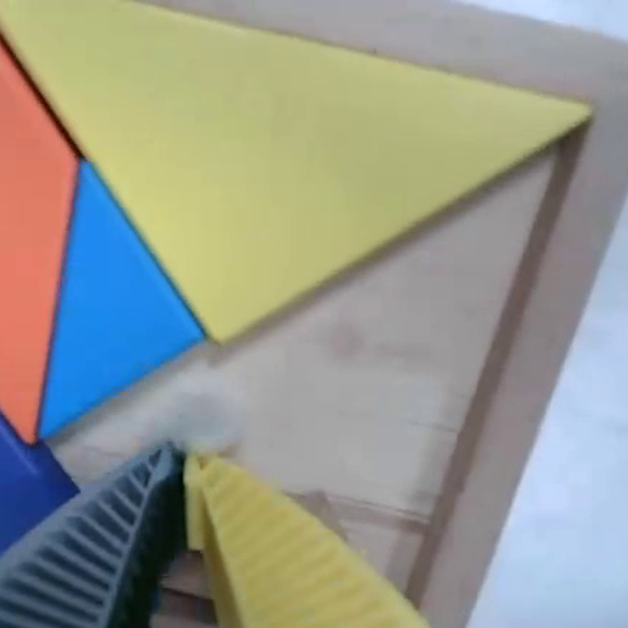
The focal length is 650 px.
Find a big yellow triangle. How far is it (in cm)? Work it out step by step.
Position in the image: (267, 157)
Edges: (222, 338), (290, 38)
Apparent span = √((290 - 222)² + (338 - 38)²) = 308 px
Real span ≈ 4.6 cm
Depth = focal length × real span / apparent span = 650 × 4.6 / 308 = 9.7 cm
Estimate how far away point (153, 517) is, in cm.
10.6
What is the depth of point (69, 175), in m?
0.100
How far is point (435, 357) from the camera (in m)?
0.115
